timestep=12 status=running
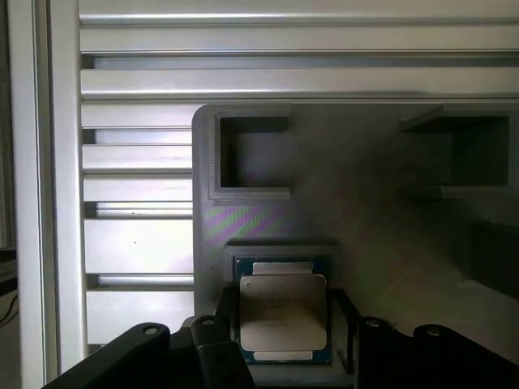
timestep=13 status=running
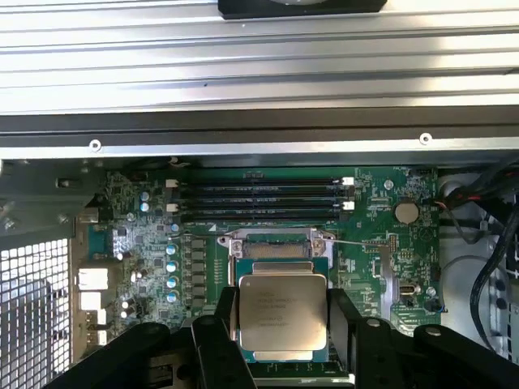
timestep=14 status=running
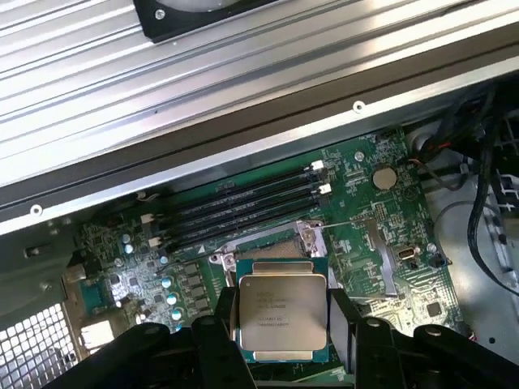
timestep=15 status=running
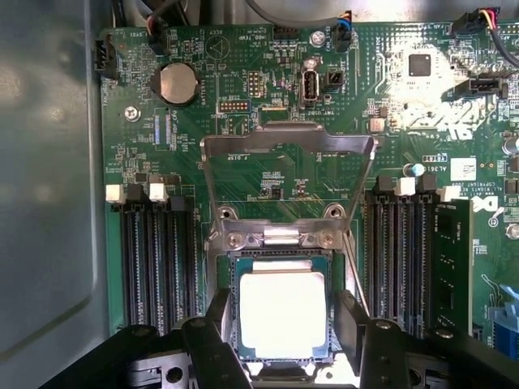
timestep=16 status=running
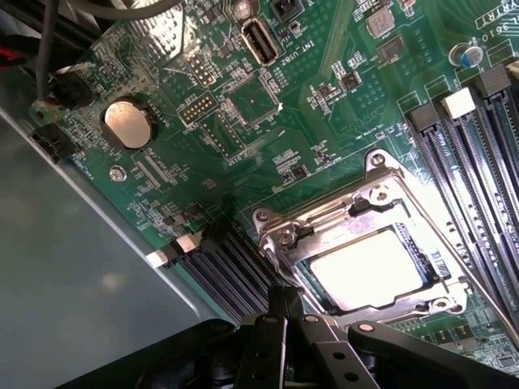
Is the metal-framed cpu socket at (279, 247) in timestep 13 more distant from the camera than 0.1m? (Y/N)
Y
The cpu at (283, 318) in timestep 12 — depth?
0.151m
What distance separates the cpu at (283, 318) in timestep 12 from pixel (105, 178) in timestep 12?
0.119m
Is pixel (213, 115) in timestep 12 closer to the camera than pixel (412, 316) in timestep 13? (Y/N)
Y
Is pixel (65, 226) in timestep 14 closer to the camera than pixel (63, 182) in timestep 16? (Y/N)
N
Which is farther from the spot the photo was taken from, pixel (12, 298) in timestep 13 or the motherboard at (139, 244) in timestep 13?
The motherboard at (139, 244) in timestep 13
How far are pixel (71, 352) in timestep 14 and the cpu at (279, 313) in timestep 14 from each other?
0.194m
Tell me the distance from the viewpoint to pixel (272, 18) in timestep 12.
0.167m
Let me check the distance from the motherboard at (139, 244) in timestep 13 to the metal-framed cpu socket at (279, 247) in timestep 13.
0.126m
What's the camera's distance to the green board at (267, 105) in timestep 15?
0.162m
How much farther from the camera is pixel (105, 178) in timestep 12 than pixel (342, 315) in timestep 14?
0.056m
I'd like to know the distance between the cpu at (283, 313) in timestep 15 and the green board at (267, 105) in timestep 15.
0.105m
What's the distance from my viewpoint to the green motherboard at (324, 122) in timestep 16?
0.123m
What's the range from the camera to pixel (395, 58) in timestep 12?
0.168m
